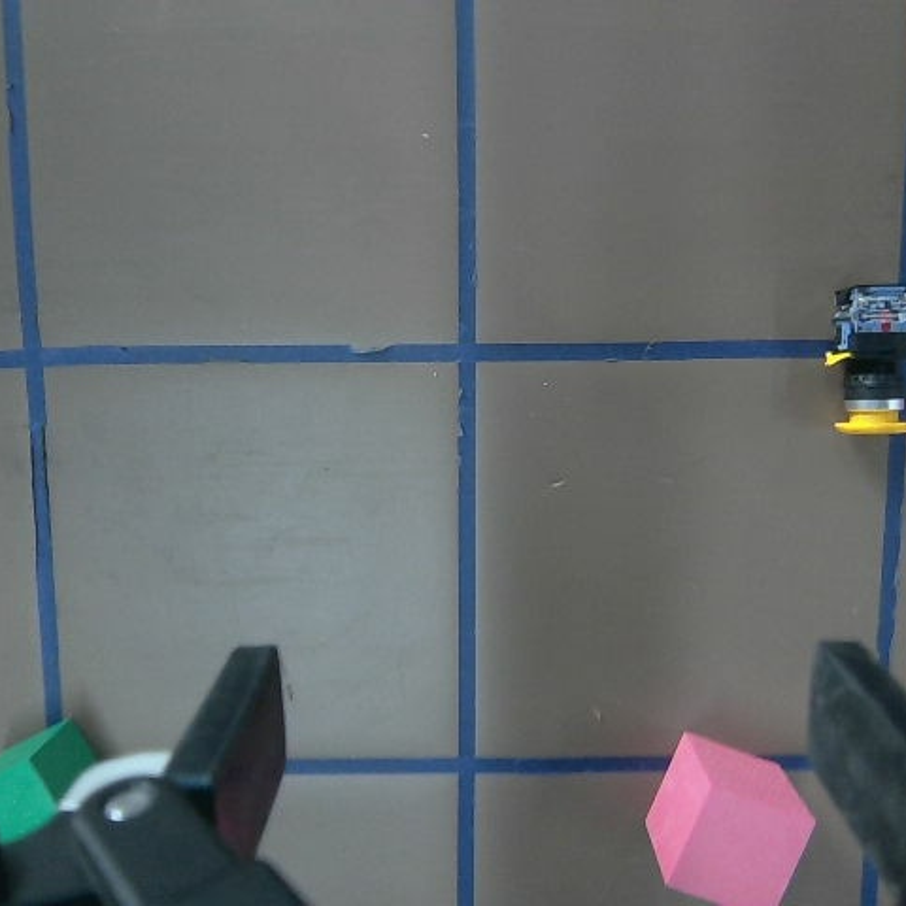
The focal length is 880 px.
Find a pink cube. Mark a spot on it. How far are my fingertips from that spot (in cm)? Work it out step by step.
Where the fingertips would meet: at (544, 664), depth ≈ 15.9 cm
Pink cube: at (727, 822), depth ≈ 43.8 cm
Forward = object depth − fingertip depth = 43.8 − 15.9 = 27.9 cm
Right of the fingertips ≈ 11.1 cm
Down from the fingertips ≈ 14.7 cm
Straight-line distance = √(forward² + right² + down²) = √(27.9² + 11.1² + 14.7²) = 33.4 cm
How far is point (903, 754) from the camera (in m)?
0.111
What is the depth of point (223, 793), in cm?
11.3
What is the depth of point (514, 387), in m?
0.482
